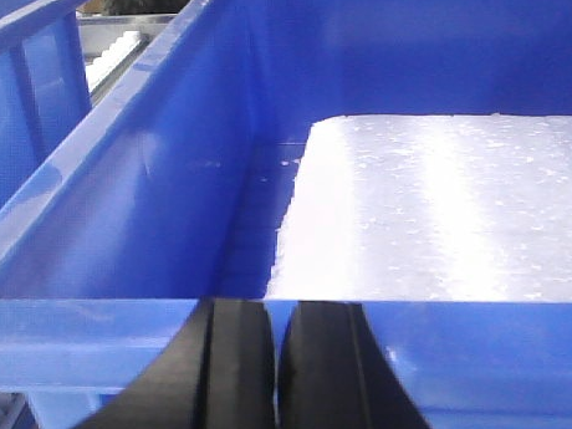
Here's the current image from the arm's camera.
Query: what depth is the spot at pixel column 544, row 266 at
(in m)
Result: 0.30 m
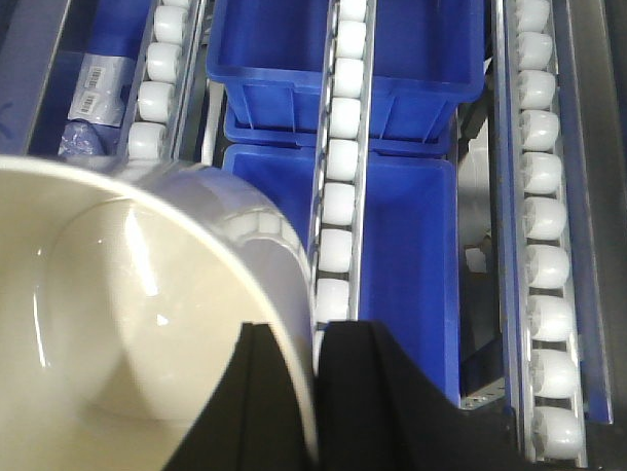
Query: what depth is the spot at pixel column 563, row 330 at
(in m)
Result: 0.34 m
